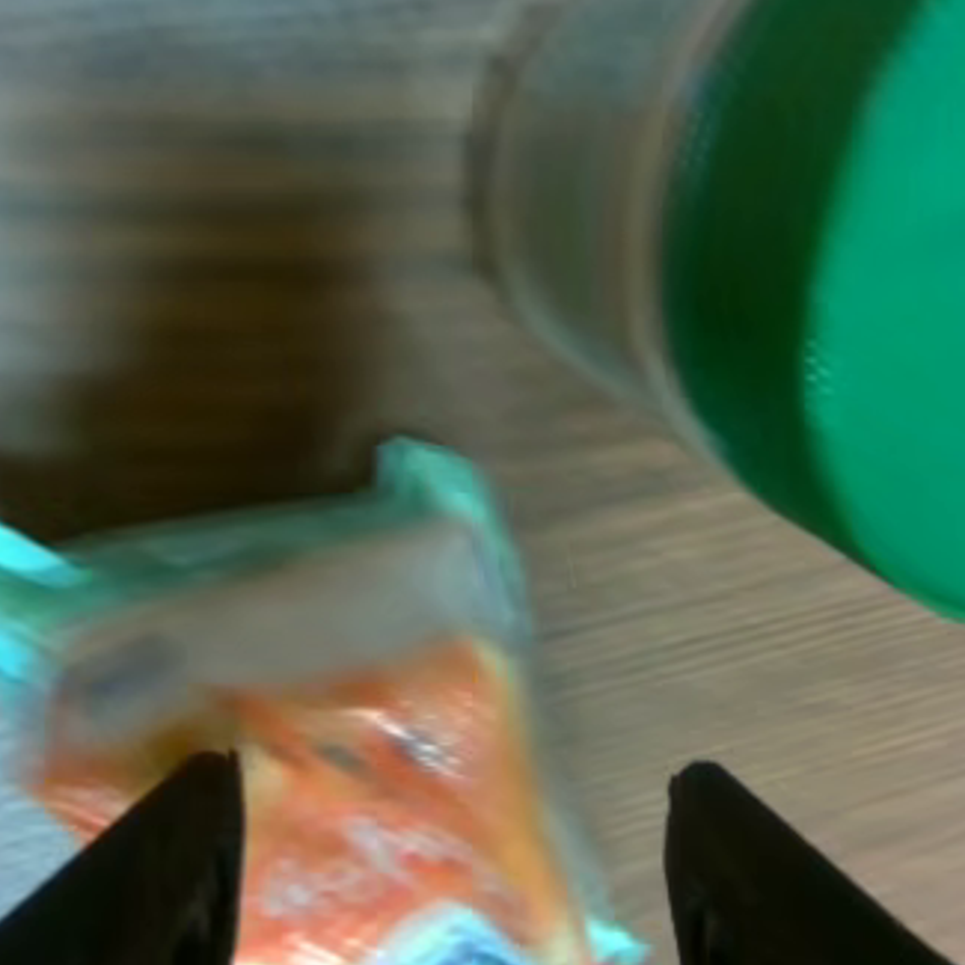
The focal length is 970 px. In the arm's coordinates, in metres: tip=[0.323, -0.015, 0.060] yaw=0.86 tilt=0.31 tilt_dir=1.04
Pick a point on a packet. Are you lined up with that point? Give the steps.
Packet: pixel (298, 636)
Going straight down, the gripper lands at: (436, 749)
Error right in the image: about -0.013 m
Error up in the image: about 0.010 m
Image right, in the arm's axes = (cos(yaw), sin(yaw)) = (cos(0.86), sin(0.86)) = (0.652, 0.758)
Image up, in the arm's axes = (-sin(yaw), cos(yaw)) = (-0.758, 0.652)
Move = error right * image right + error up * image up = -0.013 * (0.652, 0.758) + 0.010 * (-0.758, 0.652) = (-0.016, -0.003) m
New position = tip + move = (0.323, -0.015) + (-0.016, -0.003) = (0.307, -0.018) m
Distance to move = sqrt((-0.016)^2 + (-0.003)^2) = 0.016 m
Lined up (within 0.02 m)? 0.016 < 0.02, so yes
